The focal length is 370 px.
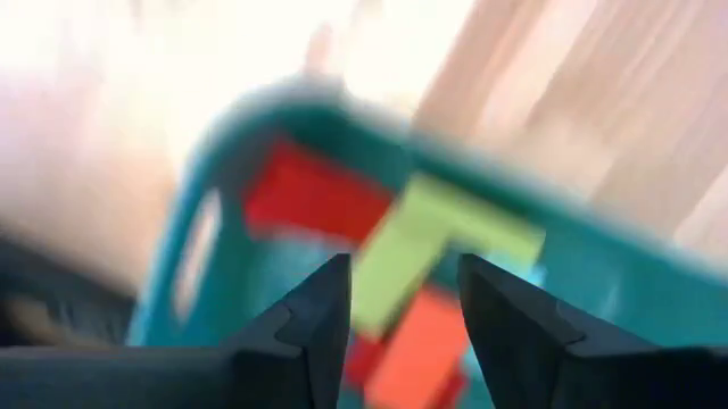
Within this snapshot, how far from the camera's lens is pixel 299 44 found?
166mm

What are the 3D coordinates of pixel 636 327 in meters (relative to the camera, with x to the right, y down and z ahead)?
(0.142, 0.063, 0.192)

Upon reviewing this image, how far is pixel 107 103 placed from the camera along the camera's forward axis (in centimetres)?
17.5

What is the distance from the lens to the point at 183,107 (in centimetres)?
17.5

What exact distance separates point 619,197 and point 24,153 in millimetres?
296

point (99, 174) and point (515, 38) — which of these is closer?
point (515, 38)

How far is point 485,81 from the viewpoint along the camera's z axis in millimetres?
168

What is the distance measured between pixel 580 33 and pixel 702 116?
70mm

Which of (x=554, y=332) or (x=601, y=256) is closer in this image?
(x=554, y=332)

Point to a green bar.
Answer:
[478,227]

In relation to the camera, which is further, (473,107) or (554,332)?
(473,107)

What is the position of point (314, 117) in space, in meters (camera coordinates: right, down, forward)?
(-0.024, -0.042, 0.172)

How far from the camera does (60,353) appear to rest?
0.035 meters

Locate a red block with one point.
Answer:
[313,194]

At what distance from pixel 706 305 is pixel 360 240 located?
18.4cm

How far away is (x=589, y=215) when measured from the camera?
0.182m

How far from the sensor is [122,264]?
196mm

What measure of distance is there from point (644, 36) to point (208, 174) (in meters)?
0.189

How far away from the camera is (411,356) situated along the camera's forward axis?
169 millimetres
